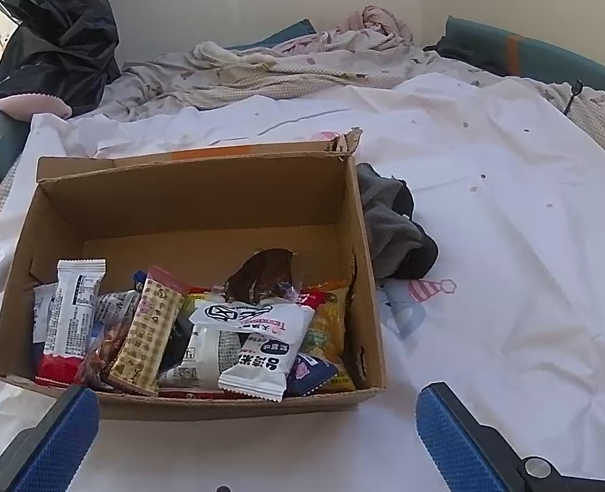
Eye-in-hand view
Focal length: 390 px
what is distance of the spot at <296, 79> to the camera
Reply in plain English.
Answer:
That's 35.8 inches.
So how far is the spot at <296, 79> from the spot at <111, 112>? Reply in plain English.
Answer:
approx 18.4 inches
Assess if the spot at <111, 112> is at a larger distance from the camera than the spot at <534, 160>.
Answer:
yes
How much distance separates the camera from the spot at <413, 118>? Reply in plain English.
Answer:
I'd say 28.1 inches.
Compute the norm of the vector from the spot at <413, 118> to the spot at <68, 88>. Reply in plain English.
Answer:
Best guess: 29.9 inches.
